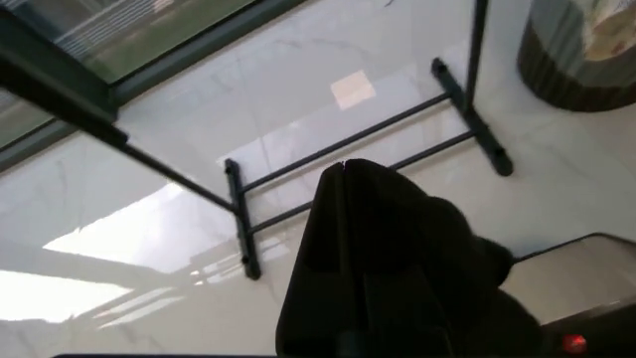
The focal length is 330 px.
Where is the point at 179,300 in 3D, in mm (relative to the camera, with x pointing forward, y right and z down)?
(992, -416, 371)

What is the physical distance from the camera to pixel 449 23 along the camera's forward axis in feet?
3.533

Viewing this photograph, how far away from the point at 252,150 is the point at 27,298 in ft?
3.364

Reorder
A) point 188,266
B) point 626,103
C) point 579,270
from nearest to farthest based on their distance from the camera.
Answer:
point 579,270 → point 626,103 → point 188,266

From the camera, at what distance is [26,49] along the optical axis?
3.685 feet

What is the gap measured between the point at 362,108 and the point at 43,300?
1.339m

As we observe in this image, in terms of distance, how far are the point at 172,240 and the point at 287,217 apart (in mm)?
431

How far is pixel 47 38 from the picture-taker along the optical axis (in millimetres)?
1216

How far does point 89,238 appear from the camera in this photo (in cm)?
123.2

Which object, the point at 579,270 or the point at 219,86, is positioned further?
the point at 219,86

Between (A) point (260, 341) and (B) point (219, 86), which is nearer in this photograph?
(A) point (260, 341)

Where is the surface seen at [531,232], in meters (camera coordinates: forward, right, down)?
(0.753, 0.509, 0.121)

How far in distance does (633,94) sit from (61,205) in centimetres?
192.2

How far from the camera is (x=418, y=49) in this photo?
1075 millimetres

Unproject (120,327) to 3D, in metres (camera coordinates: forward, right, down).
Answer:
(1.024, -0.618, 0.469)

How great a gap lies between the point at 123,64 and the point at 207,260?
0.974 meters

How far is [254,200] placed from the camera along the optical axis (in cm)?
104.8

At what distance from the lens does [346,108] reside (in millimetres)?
1079

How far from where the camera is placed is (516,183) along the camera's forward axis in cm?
80.2

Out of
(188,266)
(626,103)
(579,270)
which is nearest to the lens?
(579,270)

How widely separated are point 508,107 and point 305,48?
74.4 cm

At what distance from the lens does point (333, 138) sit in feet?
3.447
